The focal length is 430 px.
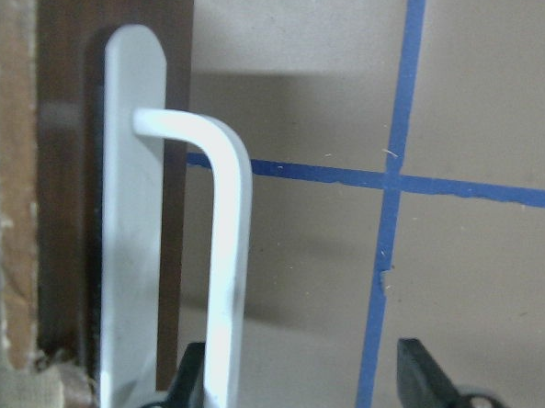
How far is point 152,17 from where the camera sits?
0.448 ft

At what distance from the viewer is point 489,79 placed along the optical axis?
9.14 inches

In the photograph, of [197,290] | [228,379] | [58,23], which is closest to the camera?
[58,23]

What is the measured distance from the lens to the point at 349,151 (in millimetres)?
256

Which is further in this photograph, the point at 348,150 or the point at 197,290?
the point at 197,290

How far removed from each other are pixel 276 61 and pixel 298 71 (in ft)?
0.050

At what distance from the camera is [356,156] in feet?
0.838

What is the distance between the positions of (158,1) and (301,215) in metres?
0.159

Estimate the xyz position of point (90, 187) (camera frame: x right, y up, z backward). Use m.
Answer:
(-0.051, 0.004, -0.119)

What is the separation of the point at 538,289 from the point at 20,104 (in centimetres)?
26.0

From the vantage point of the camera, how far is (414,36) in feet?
0.784

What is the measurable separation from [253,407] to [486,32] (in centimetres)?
27.4

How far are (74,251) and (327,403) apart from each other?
0.722ft

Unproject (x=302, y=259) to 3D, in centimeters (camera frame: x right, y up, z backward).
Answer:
(1.9, -3.5, -27.2)

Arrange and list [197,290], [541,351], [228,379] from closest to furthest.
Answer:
1. [228,379]
2. [541,351]
3. [197,290]

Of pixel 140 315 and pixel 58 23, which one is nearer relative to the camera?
pixel 58 23

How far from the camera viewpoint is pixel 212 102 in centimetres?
27.4

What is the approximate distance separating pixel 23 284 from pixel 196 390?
0.055 meters

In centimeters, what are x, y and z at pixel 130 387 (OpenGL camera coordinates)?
(-4.6, -5.9, -13.8)

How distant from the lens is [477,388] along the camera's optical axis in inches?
10.00

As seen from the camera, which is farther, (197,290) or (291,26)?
(197,290)

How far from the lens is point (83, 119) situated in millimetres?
114

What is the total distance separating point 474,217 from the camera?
0.243m
